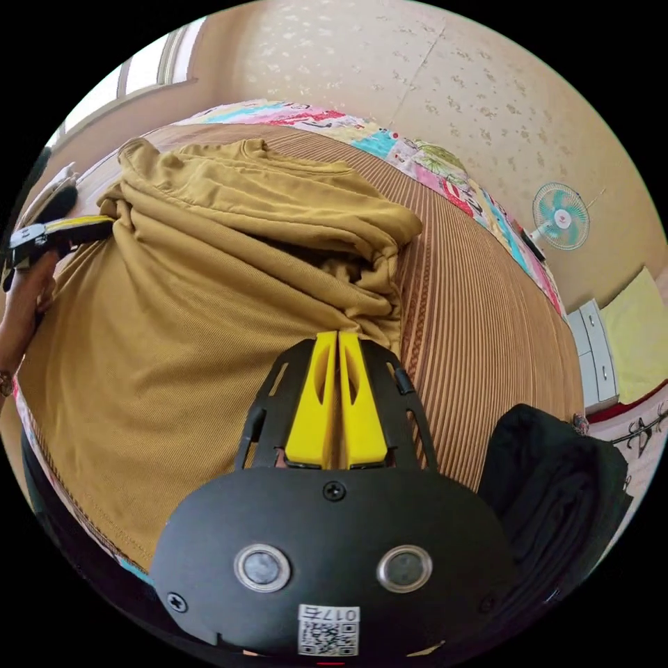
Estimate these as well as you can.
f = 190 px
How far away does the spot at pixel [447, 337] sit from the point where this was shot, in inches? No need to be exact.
about 9 in
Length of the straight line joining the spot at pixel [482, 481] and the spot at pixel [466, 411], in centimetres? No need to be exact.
about 10 cm
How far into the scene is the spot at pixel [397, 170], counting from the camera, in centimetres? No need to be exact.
about 44 cm
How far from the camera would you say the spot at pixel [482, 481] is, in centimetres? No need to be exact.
about 16 cm
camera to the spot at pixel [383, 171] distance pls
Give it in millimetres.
about 401 mm
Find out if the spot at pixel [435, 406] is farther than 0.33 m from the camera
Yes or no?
no
